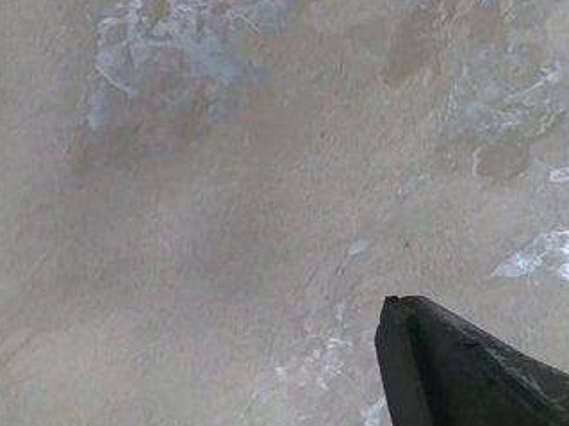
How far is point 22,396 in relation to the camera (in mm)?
226

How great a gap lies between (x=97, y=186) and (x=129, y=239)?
0.018 meters

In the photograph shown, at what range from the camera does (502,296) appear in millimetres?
216

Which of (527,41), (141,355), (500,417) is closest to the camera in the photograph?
(500,417)

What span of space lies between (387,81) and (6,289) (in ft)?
0.402

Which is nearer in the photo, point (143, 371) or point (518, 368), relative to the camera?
point (518, 368)

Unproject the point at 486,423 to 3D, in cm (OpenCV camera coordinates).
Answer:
(2.7, 2.9, 10.9)

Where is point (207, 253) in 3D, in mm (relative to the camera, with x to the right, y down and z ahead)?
(-22, 11, 214)

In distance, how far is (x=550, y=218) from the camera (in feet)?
0.689

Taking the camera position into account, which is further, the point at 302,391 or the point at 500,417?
the point at 302,391

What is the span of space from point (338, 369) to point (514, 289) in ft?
0.174

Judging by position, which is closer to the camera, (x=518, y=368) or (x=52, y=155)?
(x=518, y=368)

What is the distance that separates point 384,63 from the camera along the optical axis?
7.85 inches

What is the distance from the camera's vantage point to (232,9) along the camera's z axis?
196 millimetres

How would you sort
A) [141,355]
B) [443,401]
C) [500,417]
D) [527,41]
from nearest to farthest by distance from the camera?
[500,417] → [443,401] → [527,41] → [141,355]

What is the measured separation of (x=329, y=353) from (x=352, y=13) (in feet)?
0.309

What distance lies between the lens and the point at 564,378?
106 millimetres

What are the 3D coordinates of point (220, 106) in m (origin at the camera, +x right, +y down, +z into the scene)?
(-0.018, -0.028, 0.202)

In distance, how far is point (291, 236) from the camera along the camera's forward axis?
0.696ft

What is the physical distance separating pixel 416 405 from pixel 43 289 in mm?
121

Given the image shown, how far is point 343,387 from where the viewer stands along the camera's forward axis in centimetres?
22.4

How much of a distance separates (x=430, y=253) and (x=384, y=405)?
0.154 feet

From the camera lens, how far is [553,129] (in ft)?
0.669
